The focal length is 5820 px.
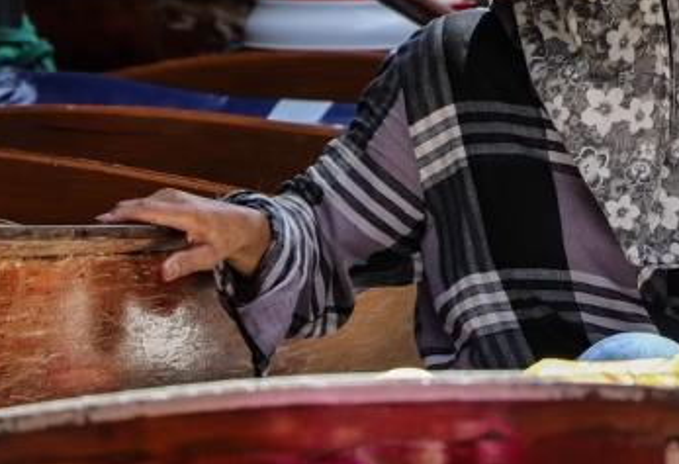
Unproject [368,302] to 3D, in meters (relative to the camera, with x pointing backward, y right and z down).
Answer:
(-10.09, 0.05, 0.12)

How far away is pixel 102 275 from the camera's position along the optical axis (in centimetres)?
875

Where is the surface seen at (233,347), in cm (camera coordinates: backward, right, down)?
(-917, -17, 18)

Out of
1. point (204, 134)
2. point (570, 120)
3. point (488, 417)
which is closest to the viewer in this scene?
point (488, 417)

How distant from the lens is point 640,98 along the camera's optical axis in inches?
317

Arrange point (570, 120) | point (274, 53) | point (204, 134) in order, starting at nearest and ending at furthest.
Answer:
point (570, 120)
point (204, 134)
point (274, 53)

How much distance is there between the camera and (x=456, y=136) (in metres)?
8.11

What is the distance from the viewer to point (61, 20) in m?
16.8

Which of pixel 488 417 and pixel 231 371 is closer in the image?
pixel 488 417

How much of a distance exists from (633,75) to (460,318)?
42 cm

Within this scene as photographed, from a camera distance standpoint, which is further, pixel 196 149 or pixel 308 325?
pixel 196 149

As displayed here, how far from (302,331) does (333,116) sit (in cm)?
485

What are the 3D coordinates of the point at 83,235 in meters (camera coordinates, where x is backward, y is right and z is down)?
(-8.61, -0.38, 0.01)

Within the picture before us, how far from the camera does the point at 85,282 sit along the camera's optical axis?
28.8 feet

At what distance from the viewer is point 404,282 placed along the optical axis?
848 centimetres

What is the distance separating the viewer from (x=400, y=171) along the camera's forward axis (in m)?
8.19

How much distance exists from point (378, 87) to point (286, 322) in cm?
48

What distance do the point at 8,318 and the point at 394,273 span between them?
71 cm

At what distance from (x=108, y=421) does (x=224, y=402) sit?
0.42ft

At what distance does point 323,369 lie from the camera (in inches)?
396

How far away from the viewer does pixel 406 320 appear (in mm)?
10291

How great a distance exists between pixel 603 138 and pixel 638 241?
162 millimetres

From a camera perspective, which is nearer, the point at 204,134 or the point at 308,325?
the point at 308,325
